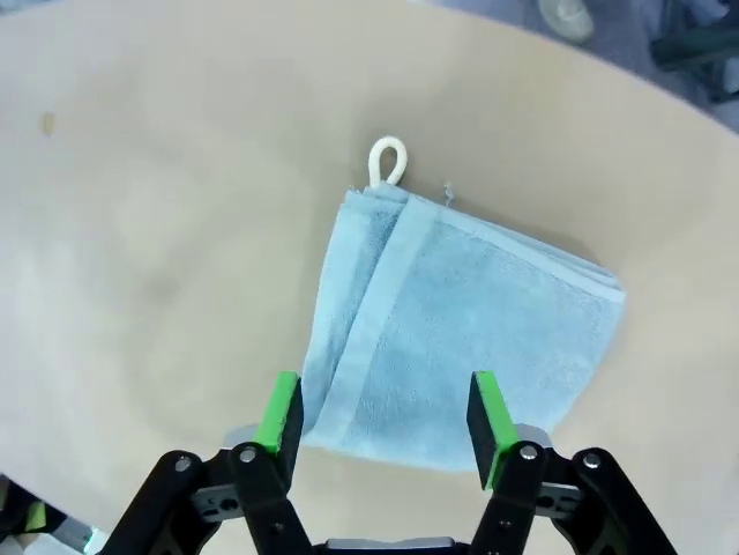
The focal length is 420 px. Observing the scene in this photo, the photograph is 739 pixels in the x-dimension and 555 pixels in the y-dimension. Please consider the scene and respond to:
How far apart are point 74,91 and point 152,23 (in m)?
0.082

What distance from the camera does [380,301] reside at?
0.253 m

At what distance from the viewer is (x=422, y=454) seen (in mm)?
269

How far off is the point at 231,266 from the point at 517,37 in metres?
0.230

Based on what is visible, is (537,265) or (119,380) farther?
(119,380)

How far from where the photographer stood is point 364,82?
0.221 m

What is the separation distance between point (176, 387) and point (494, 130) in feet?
0.974

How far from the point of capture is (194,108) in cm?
23.1

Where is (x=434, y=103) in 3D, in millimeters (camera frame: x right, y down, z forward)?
(36, -105, 223)

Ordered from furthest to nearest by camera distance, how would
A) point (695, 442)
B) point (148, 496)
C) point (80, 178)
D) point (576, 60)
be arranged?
point (695, 442) > point (80, 178) > point (576, 60) > point (148, 496)

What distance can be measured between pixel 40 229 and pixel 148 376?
15.6 centimetres

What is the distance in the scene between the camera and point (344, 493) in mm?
329

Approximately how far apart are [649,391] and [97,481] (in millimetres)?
559

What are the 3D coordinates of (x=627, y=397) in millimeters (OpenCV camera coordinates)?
(201, 86, 280)

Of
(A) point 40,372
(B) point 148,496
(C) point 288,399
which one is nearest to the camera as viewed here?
(B) point 148,496

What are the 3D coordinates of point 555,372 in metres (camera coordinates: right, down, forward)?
(0.122, 0.056, 0.257)

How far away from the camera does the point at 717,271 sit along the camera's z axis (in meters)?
0.239

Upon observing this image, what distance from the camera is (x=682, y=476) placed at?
0.308 metres

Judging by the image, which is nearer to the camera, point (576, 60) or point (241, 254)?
point (576, 60)

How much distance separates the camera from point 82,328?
11.63 inches

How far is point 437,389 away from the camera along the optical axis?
0.265m

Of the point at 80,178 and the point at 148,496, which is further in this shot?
the point at 80,178

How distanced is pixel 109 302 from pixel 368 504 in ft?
0.900
